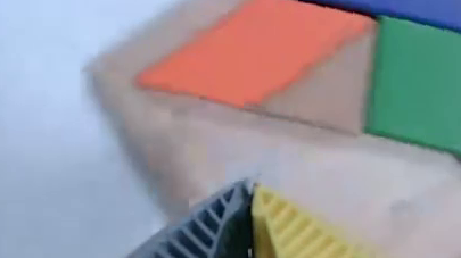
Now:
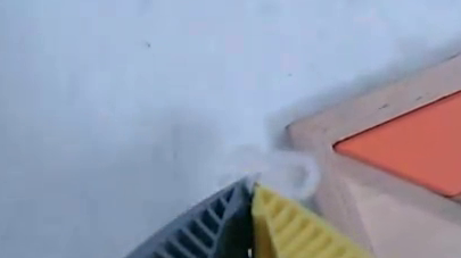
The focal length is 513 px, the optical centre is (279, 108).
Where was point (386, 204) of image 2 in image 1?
[193, 126]
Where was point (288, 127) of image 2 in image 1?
[88, 72]
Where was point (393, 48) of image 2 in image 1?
out of view
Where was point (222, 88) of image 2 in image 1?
[27, 47]
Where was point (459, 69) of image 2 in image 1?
out of view
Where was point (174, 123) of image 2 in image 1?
out of view
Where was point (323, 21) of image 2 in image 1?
out of view
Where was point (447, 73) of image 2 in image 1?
out of view
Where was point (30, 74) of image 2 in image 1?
out of view
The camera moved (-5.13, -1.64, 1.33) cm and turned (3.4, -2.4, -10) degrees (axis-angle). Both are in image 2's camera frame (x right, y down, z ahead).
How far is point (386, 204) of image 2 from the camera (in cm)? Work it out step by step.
Same point in image 1: (193, 126)
Lens distortion: small
Corrected for the turn = (193, 126) rotated by (-3.4, 2.4, 10) degrees = (210, 143)
Shift in x = 210 − 386 = -176 px
Pixels from centre = 210 − 279 = -69 px
Depth = (focal length × move right − pixels from centre × move ahead) / shift = (513 × (-5.13) − (-69) × 1.33) / (-176) = (-2631.69 − (-91.77)) / (-176) = -2539.92 / (-176) = 14.4 cm
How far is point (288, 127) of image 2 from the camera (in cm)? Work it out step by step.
Same point in image 1: (88, 72)
Lens distortion: small
Corrected for the turn = (88, 72) rotated by (-3.4, 2.4, 10) degrees = (119, 73)
Shift in x = 119 − 288 = -169 px
Pixels from centre = 119 − 279 = -160 px
Depth = (focal length × move right − pixels from centre × move ahead) / shift = (513 × (-5.13) − (-160) × 1.33) / (-169) = (-2631.69 − (-212.8)) / (-169) = -2418.89 / (-169) = 14.3 cm
